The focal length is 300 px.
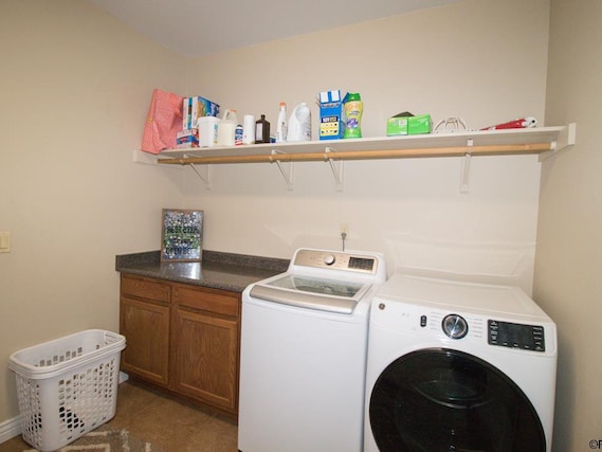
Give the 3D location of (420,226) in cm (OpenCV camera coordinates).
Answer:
(74, 0, 184)

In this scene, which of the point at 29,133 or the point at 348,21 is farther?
the point at 348,21

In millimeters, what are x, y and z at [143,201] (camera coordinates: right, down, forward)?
(-1235, -191, 2288)

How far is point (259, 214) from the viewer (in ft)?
7.54

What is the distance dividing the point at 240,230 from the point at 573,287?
197cm

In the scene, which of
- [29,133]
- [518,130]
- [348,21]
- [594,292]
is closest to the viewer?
[594,292]

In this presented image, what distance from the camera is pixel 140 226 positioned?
2268 mm

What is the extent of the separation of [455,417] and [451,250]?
93cm

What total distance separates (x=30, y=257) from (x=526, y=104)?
9.48 feet

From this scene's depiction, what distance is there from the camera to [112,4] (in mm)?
1888

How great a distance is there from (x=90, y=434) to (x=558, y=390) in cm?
236

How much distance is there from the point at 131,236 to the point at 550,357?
8.07 ft

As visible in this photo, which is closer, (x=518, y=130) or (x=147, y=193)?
(x=518, y=130)

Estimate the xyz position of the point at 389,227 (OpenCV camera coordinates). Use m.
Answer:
(0.57, 0.01, 1.91)

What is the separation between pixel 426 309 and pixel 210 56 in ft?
8.36

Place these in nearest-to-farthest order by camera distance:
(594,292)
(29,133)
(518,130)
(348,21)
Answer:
(594,292)
(518,130)
(29,133)
(348,21)

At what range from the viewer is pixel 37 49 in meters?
1.63

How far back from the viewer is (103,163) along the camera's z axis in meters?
2.00

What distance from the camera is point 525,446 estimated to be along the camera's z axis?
103cm

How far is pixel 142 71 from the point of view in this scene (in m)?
2.22

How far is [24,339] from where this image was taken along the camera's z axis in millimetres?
1656

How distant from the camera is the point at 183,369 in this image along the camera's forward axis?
6.11 ft

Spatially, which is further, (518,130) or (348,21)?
(348,21)
